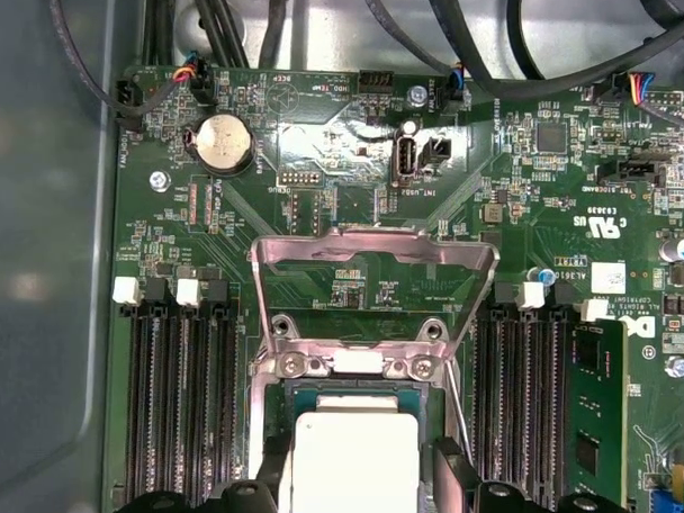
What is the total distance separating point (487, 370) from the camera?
16.2 centimetres

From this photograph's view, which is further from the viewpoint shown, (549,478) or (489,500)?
(549,478)

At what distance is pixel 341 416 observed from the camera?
0.494 feet

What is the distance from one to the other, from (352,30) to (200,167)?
0.084 meters

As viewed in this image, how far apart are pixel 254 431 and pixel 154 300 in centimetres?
5.8

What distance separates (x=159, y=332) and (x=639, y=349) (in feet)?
0.583

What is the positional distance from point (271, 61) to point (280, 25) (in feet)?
0.051

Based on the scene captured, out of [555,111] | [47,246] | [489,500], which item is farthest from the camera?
[555,111]

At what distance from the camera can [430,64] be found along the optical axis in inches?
5.42

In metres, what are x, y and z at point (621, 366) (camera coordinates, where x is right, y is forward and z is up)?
(0.084, 0.134, -0.033)

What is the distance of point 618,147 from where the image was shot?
172 millimetres

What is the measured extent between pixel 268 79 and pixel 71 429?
0.140m

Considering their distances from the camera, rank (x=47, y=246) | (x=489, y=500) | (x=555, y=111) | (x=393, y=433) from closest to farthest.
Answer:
(x=489, y=500)
(x=47, y=246)
(x=393, y=433)
(x=555, y=111)

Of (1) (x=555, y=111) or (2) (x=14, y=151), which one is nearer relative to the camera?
(2) (x=14, y=151)

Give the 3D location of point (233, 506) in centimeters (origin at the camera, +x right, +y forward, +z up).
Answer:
(-2.4, 9.5, -5.5)

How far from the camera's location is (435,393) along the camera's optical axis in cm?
16.1

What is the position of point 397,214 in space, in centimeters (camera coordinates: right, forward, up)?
(2.1, 16.7, 1.6)

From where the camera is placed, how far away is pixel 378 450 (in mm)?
148

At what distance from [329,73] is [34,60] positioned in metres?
0.094

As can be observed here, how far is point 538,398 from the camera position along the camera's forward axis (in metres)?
0.161

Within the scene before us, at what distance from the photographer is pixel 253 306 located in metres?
0.162

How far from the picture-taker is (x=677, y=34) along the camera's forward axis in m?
0.158

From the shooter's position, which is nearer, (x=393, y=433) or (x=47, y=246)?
(x=47, y=246)
